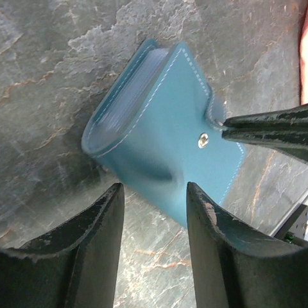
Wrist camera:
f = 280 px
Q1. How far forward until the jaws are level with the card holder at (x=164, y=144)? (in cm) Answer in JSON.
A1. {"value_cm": 1.4}

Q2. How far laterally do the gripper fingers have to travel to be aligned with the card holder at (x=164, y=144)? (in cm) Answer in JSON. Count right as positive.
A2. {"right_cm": 0.6}

